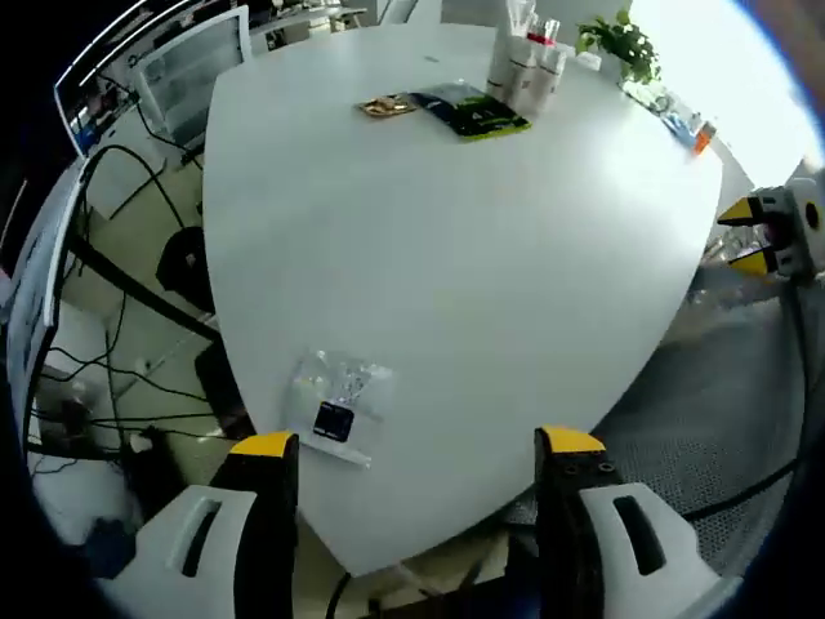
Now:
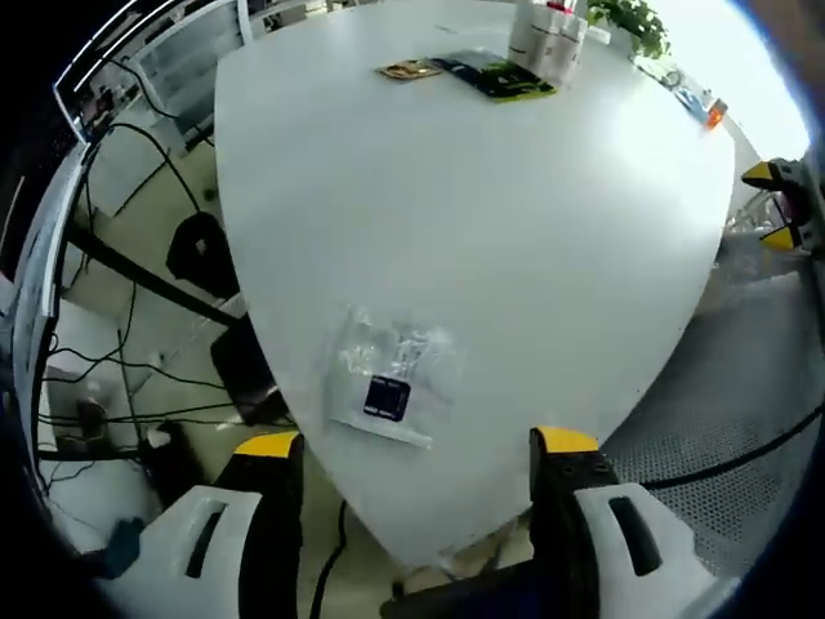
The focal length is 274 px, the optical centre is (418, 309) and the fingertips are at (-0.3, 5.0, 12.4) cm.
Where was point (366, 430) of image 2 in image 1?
[315, 447]
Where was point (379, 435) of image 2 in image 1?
[326, 453]
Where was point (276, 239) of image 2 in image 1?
[250, 271]
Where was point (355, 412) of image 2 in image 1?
[306, 432]
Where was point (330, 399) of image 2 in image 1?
[285, 419]
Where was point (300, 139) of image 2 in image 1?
[280, 174]
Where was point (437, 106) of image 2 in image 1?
[411, 144]
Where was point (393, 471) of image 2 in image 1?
[339, 485]
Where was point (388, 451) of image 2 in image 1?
[336, 468]
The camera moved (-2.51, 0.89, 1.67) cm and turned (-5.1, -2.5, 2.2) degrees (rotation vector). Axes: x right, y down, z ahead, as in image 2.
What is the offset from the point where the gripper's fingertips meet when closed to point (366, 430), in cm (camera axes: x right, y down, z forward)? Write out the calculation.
In image 1: (315, 447)
Lens distortion: too large to triangulate
Depth ≈ 13.9 cm
Right of the camera ≈ -2.8 cm
Down from the camera ≈ 6.6 cm
Offset = (right, down, depth) − fingertips = (-2.8, 6.6, 13.9) − (-0.3, 5.0, 12.4) = (-2.5, 1.6, 1.5) cm
Between the fingers? maybe
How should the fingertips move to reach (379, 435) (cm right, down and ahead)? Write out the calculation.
In image 1: (326, 453)
Lens distortion: too large to triangulate
Depth ≈ 13.8 cm
Right of the camera ≈ -2.1 cm
Down from the camera ≈ 6.9 cm
Offset = (right, down, depth) − fingertips = (-2.1, 6.9, 13.8) − (-0.3, 5.0, 12.4) = (-1.8, 1.9, 1.4) cm
Between the fingers? no
